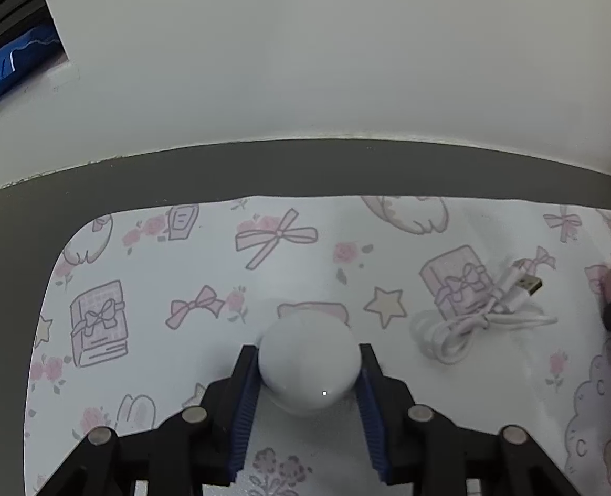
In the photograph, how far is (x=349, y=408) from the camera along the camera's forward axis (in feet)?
0.370

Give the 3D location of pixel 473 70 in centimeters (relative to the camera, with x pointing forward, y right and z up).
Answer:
(14.6, 9.4, 10.3)

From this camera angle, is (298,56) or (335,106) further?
(335,106)

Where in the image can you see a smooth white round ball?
[308, 367]

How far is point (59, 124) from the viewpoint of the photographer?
16.0cm

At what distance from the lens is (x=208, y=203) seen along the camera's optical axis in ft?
0.549

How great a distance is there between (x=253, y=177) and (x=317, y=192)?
37 mm

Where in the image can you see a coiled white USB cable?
(478, 322)

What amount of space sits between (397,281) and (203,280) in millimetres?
88

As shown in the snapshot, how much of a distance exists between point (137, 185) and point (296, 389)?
0.505ft

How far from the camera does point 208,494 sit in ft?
0.309

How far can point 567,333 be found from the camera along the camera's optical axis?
123 mm

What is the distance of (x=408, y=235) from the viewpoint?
15.4 cm

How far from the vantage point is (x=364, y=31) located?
0.133 metres

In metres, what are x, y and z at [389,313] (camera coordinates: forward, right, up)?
(0.134, 0.036, -0.028)

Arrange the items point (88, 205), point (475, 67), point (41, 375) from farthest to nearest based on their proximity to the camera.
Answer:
point (88, 205) → point (475, 67) → point (41, 375)

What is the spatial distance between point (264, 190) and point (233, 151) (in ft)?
0.130

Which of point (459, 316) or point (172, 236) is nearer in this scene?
point (459, 316)

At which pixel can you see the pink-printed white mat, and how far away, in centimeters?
(142, 259), 15.0 centimeters

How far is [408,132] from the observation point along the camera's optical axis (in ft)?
0.626
